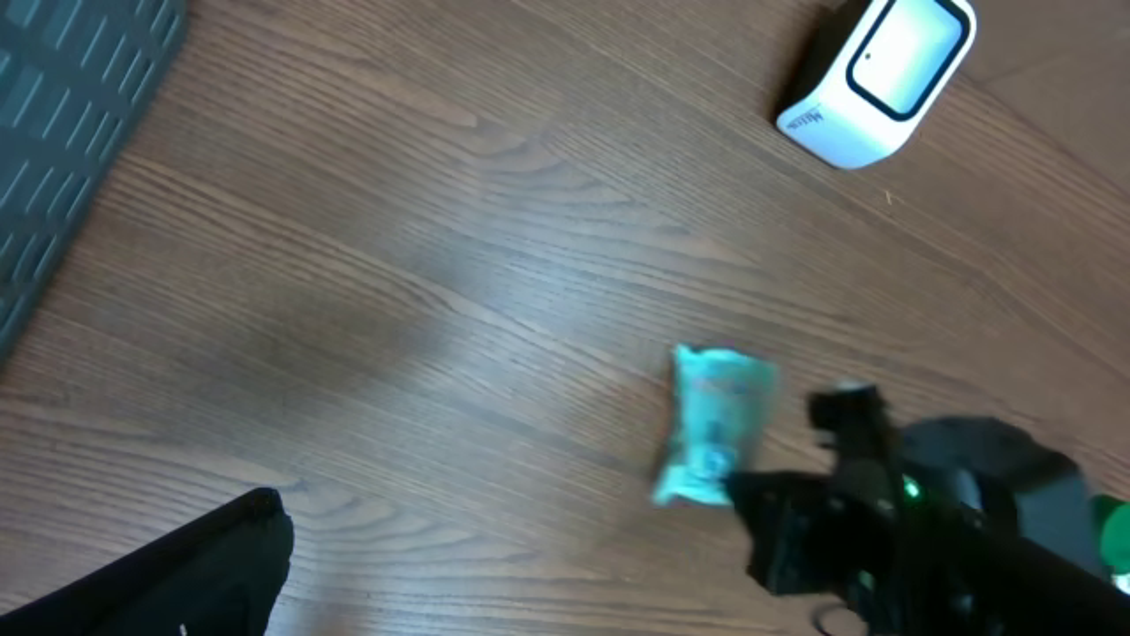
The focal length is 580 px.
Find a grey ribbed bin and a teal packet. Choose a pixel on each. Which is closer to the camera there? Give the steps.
Grey ribbed bin: at (89, 50), depth ≈ 25.8 cm
Teal packet: at (724, 380), depth ≈ 47.9 cm
Comparison: 25.8 < 47.9
Answer: grey ribbed bin
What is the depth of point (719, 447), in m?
0.48
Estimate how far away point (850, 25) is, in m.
0.43
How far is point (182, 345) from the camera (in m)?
0.37
